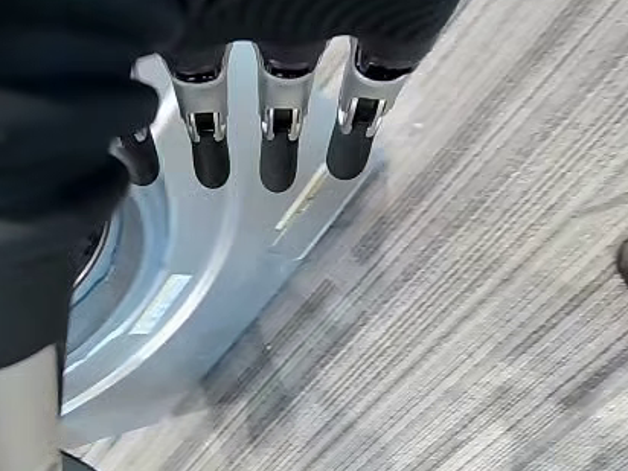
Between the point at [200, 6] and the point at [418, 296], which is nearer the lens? point at [200, 6]
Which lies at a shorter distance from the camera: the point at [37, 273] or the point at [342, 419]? point at [37, 273]
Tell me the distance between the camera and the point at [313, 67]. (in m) 0.150
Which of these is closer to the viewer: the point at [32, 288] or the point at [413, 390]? point at [32, 288]
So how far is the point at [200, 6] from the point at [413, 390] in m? 0.649
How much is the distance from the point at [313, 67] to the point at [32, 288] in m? 0.113
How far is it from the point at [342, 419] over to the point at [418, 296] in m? 0.207
